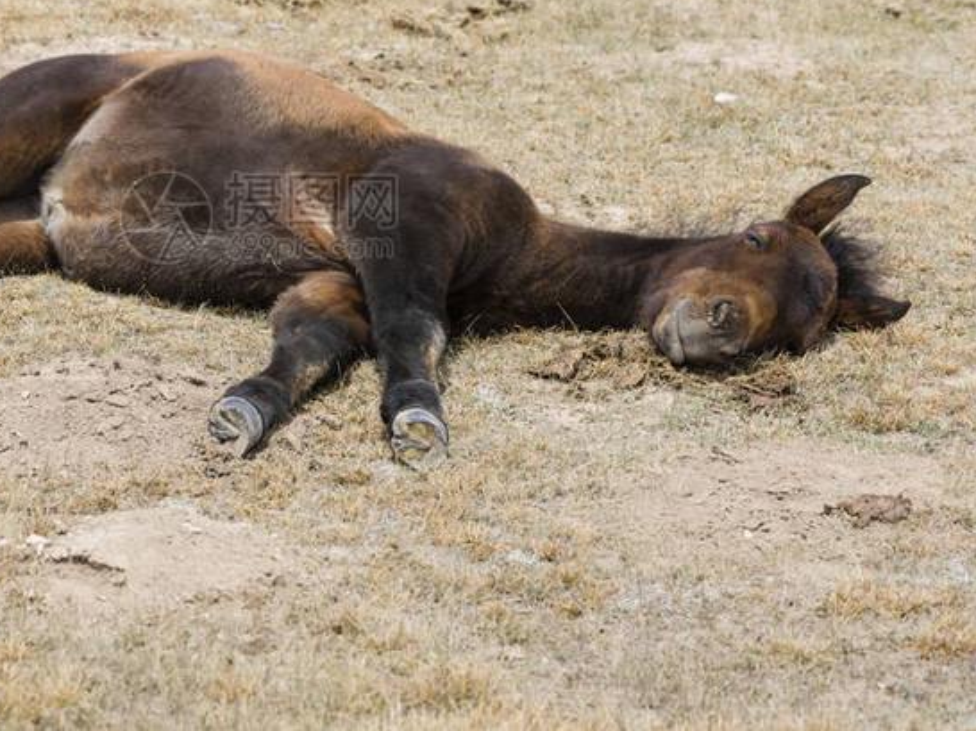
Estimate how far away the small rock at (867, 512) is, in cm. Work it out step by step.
Edge pixels: (824, 514), (911, 502)
Actual size ~ 28.6 cm
Size in pixels = sqrt((911 - 824)**2 + (514 - 502)**2) = 88 px
Focal length ~ 3150 px
Distance from the camera = focal length * actual size / size in pixels = 3150 * 28.6 / 88 = 1023.8 cm
